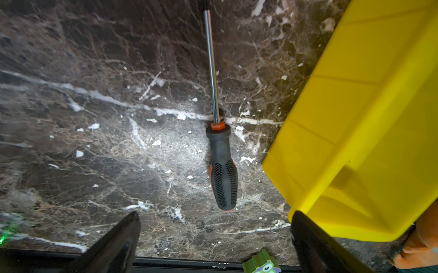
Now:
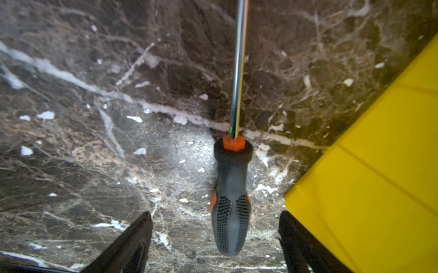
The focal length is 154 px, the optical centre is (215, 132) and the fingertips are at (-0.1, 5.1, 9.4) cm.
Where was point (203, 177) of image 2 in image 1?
[202, 156]
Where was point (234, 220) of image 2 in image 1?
[226, 178]
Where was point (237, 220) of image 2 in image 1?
[228, 178]
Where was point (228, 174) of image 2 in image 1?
[216, 146]
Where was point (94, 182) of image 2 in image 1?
[125, 171]
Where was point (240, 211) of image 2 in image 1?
[229, 171]
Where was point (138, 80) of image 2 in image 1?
[153, 95]
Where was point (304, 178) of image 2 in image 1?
[272, 146]
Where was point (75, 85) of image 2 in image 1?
[113, 103]
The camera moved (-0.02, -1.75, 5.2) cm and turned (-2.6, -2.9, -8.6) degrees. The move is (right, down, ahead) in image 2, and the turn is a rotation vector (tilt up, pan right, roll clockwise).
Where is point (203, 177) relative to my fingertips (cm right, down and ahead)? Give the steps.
In image 1: (202, 156)
Lens distortion: small
Without the rotation = (202, 156) rotated by (2.6, 2.9, 8.6) degrees = (207, 147)
Disparity in y = 147 - 177 = -30 px
Pixels from centre = 147 - 132 = 15 px
Depth = (focal length × move down - pixels from centre × move ahead) / disparity = (154 × (-1.75) - 15 × 5.2) / (-30) = (-269.5 - 78) / (-30) = -347.5 / (-30) = 11.6 cm
Right of the camera ≈ -0.9 cm
Down from the camera ≈ 3.2 cm
From the fingertips = (right, down, depth) - fingertips = (-0.9, 3.2, 11.6) - (-0.1, 5.1, 9.4) = (-0.8, -1.9, 2.2) cm
Would closing now pinch that exact spot? no
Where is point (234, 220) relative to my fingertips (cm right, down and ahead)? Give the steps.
In image 1: (226, 178)
Lens distortion: small
Without the rotation = (226, 178) rotated by (2.6, 2.9, 8.6) degrees = (227, 172)
Disparity in y = 172 - 220 = -48 px
Pixels from centre = 172 - 132 = 40 px
Depth = (focal length × move down - pixels from centre × move ahead) / disparity = (154 × (-1.75) - 40 × 5.2) / (-48) = (-269.5 - 208) / (-48) = -477.5 / (-48) = 9.9 cm
Right of the camera ≈ 1.3 cm
Down from the camera ≈ 5.4 cm
From the fingertips = (right, down, depth) - fingertips = (1.3, 5.4, 9.9) - (-0.1, 5.1, 9.4) = (1.4, 0.3, 0.5) cm
Would closing now pinch that exact spot? yes
